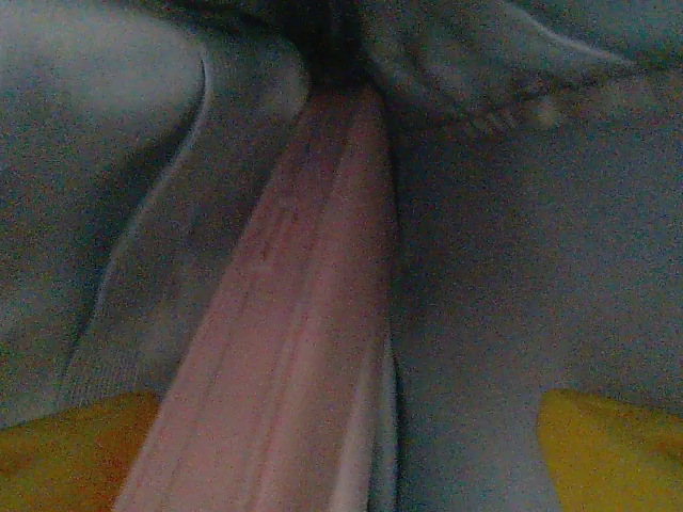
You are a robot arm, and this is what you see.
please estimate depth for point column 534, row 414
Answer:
Depth: 0.109m.
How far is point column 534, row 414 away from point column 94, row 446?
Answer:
I get 0.101m.
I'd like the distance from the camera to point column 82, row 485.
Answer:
The depth is 0.068m.
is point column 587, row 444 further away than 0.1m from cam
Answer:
No.
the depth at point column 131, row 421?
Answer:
0.083m from the camera.
